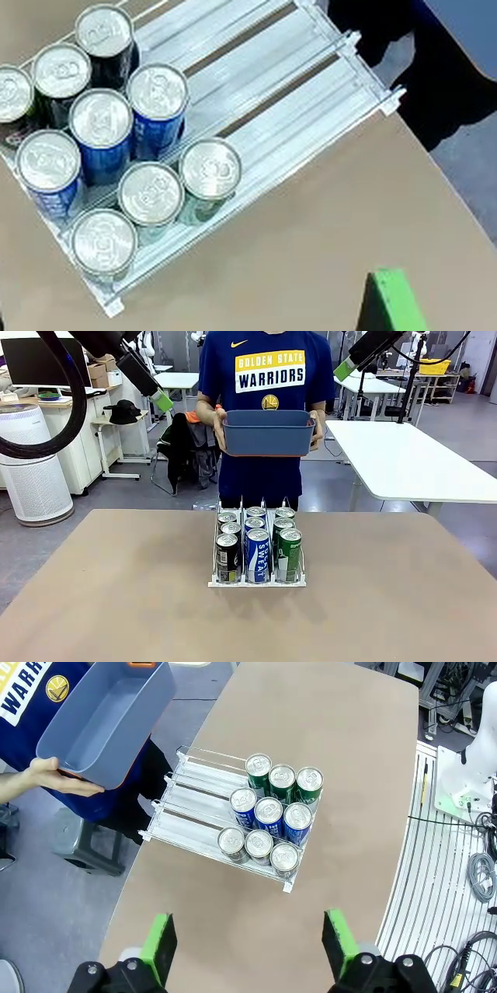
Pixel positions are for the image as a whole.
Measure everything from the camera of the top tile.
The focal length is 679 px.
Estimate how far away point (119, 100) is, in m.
0.551
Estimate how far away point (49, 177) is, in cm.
52.4
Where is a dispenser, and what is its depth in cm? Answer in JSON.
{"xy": [292, 28], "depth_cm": 73.7}
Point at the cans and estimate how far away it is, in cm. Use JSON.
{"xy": [104, 132], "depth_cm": 54.0}
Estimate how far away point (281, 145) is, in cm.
69.0
